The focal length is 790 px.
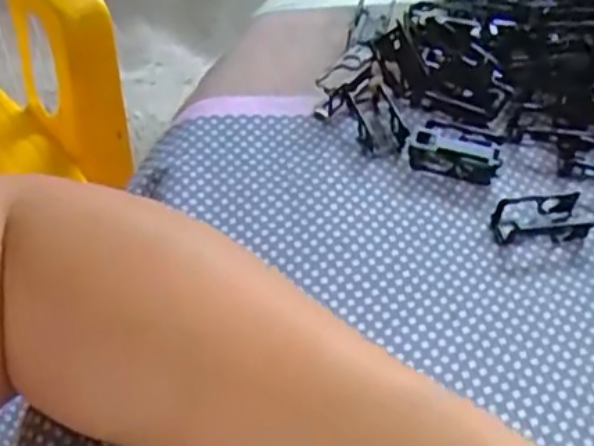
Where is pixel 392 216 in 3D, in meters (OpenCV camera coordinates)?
(0.042, -0.003, 0.345)

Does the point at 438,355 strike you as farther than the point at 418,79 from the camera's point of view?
No

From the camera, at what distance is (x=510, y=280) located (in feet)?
1.062

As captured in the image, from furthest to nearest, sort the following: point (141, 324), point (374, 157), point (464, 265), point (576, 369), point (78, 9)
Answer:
1. point (78, 9)
2. point (374, 157)
3. point (464, 265)
4. point (576, 369)
5. point (141, 324)

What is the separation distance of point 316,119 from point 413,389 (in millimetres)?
192

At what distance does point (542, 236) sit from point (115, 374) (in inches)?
7.62

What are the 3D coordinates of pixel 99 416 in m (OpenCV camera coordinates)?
(-0.062, 0.060, 0.246)

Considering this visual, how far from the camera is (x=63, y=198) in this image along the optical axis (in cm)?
26.6

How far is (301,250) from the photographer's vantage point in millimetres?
329

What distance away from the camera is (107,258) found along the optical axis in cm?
25.0

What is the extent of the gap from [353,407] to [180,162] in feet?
0.585

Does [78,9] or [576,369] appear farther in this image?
[78,9]

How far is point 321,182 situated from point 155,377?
15.0 cm

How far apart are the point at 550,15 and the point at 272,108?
0.508ft

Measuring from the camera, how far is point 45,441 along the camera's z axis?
298 mm

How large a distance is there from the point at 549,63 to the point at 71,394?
10.95 inches

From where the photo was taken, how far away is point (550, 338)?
0.998 feet

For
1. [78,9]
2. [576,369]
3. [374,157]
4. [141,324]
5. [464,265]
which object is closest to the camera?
[141,324]

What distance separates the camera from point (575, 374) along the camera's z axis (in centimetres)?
29.3

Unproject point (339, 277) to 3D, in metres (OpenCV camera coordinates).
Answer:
(0.017, 0.022, 0.320)

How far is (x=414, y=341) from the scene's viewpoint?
30.1 centimetres

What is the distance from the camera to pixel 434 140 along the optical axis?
0.363 meters

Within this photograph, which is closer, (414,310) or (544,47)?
(414,310)
